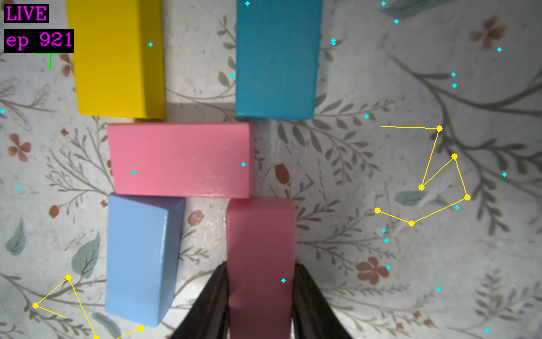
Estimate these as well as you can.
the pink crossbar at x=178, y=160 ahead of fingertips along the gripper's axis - 0.3 inches
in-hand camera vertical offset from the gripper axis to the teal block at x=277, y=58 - Up by 3.5 inches
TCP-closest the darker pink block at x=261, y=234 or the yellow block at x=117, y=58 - The darker pink block
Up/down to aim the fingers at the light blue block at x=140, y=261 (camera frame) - Up
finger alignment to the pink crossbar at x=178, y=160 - Left by 1.4 inches / up by 2.2 inches
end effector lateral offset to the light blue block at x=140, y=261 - Left by 2.3 inches
